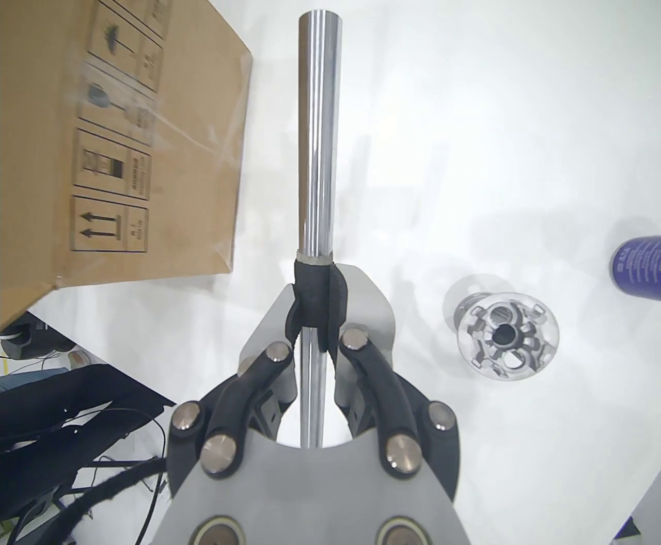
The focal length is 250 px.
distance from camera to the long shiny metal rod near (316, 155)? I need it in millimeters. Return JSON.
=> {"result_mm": 91}
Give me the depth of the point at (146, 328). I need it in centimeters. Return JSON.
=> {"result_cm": 35.2}
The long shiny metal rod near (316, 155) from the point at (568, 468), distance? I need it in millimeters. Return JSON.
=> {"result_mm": 308}
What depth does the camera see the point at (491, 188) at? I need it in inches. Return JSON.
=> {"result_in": 7.4}
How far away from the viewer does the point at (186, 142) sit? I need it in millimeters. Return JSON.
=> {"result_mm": 200}
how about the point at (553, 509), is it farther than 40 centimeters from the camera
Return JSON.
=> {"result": false}
